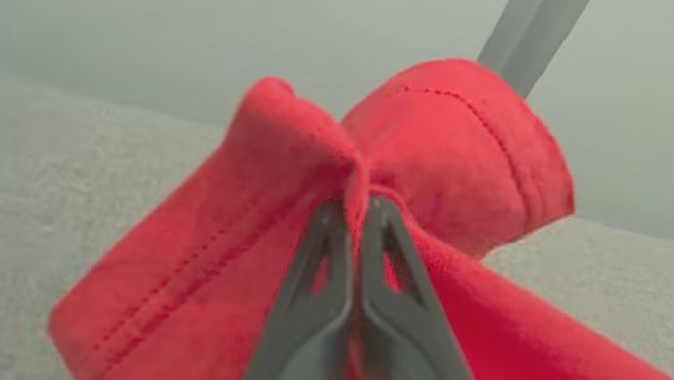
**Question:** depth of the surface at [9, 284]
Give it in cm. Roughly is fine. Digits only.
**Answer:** 22

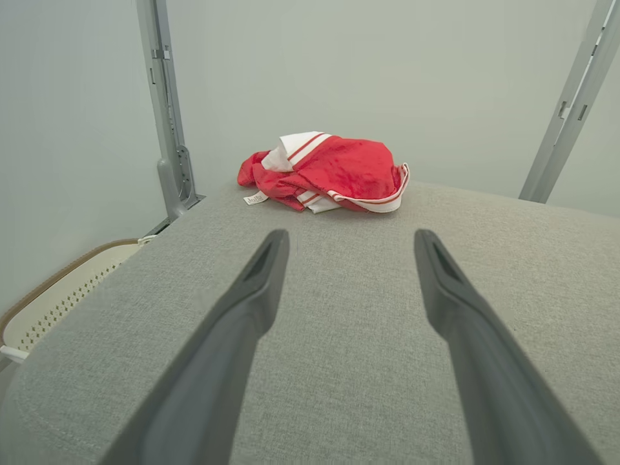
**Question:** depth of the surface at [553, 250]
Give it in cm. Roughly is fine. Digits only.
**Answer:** 36

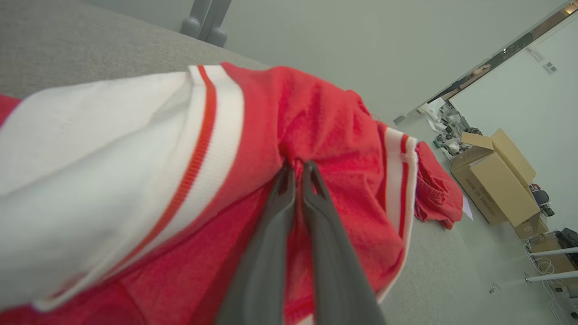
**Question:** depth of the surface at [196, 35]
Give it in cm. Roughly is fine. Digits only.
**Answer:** 53

